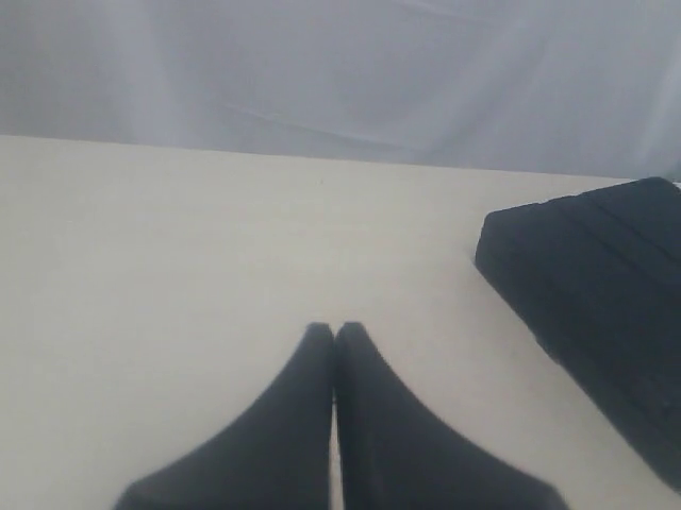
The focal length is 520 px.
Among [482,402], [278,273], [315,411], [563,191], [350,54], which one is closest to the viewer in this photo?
[315,411]

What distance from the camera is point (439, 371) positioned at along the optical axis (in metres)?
0.38

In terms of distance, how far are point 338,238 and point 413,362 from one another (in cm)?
16.6

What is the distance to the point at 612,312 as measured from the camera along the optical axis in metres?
0.38

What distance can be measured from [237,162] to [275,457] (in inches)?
22.63

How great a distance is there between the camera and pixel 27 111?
766 mm

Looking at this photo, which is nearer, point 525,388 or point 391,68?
point 525,388

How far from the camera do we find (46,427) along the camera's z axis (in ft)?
1.01

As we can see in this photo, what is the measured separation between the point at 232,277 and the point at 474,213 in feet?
0.95

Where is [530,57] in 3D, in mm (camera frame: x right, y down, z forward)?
(336, -304, 925)

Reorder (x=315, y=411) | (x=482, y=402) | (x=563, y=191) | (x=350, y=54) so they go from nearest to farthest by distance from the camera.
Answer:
(x=315, y=411), (x=482, y=402), (x=563, y=191), (x=350, y=54)

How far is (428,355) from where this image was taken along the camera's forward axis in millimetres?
396

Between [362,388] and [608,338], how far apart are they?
0.34 metres

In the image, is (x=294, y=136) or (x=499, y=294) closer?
(x=499, y=294)

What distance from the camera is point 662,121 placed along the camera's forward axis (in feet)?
3.33

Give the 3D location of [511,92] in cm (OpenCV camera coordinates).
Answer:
(31.2, -25.0, 95.1)

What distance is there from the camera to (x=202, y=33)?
2.541ft

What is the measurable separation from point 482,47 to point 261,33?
37.9cm

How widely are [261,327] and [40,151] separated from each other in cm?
35.9

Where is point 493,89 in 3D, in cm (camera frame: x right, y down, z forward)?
(27.7, -25.4, 94.2)

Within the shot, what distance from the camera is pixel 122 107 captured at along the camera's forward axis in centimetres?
78.9

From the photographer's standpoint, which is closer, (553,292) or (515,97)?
(553,292)

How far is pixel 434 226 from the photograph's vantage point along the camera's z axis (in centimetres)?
55.2
